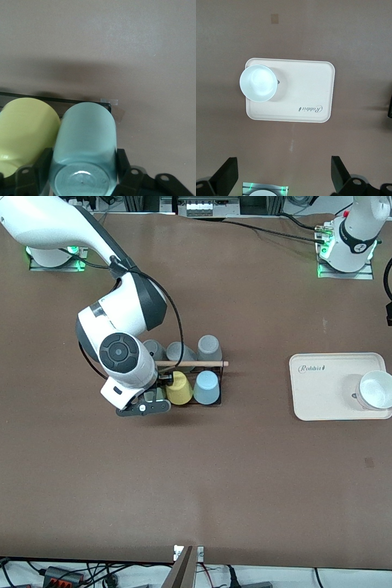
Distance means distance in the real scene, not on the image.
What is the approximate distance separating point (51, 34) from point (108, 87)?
4.84 inches

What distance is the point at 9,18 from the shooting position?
23.8 cm

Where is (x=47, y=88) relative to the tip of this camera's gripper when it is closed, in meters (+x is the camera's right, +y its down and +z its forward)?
(-0.074, -0.077, 0.106)

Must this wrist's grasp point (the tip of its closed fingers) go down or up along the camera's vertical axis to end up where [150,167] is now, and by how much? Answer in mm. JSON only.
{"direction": "down", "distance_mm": 78}

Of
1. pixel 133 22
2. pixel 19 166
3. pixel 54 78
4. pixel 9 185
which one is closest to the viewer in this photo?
pixel 9 185

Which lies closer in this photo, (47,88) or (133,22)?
(133,22)

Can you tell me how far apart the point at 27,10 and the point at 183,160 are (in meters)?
0.38

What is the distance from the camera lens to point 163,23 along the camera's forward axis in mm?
236

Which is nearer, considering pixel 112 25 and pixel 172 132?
pixel 112 25

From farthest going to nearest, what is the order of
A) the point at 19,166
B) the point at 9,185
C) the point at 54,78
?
the point at 54,78
the point at 19,166
the point at 9,185

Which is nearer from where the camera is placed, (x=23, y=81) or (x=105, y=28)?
(x=105, y=28)

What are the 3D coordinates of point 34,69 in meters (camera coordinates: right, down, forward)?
(-0.105, -0.048, 0.260)

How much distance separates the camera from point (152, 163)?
0.31 metres

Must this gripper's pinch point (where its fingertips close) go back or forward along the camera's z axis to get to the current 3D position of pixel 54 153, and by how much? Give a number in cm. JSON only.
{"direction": "back", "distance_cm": 3.2}

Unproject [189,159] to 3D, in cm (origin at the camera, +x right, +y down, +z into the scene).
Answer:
(17.7, 12.0, 30.5)

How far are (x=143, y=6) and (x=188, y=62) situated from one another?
0.368 ft

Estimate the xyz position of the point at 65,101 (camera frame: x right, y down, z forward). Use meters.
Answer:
(-0.056, 0.007, 0.271)

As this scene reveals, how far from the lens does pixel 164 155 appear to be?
30.3cm

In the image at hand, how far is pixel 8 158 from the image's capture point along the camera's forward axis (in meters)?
0.12

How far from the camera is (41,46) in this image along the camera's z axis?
249 millimetres

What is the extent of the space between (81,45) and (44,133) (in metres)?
0.15

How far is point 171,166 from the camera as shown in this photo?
0.31 metres

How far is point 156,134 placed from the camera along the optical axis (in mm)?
291

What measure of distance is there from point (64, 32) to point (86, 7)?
49 millimetres

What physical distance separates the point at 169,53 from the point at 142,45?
4.5cm

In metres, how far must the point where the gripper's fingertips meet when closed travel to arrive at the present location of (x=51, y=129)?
0.04

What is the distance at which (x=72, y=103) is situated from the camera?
0.27 m
